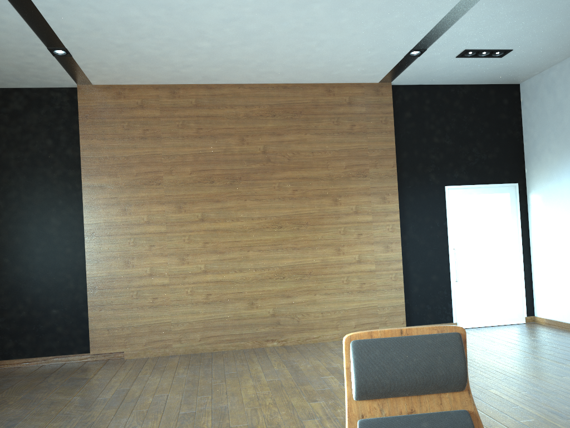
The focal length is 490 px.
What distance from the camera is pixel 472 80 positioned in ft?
24.3

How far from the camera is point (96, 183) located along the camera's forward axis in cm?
664

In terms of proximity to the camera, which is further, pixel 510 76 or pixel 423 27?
pixel 510 76

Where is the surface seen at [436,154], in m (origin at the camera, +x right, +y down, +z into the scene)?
(2.29, -1.24, 7.47)

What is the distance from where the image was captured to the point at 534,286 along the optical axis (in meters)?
7.60

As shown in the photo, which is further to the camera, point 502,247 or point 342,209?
point 502,247

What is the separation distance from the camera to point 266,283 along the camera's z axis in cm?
694

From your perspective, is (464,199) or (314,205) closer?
(314,205)

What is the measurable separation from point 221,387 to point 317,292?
2.43 m

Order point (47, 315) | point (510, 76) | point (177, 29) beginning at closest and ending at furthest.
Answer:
point (177, 29) → point (47, 315) → point (510, 76)

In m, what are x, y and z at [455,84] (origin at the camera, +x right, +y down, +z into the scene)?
(2.60, -2.33, 7.54)

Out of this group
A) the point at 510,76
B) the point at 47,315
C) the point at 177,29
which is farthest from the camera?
the point at 510,76

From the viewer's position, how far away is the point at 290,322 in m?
6.97

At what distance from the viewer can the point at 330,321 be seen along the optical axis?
7.06m

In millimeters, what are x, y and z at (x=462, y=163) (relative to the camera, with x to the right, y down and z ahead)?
(2714, -1125, 7525)

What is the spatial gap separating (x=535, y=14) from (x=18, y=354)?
746 cm

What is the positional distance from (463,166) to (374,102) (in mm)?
1701

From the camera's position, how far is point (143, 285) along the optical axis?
6.69 meters

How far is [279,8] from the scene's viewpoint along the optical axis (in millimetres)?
4819

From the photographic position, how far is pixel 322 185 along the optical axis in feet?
23.3

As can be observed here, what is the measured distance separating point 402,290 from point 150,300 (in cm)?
359

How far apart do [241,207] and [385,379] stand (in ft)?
18.2

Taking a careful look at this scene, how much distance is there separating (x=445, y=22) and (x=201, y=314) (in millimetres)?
4685
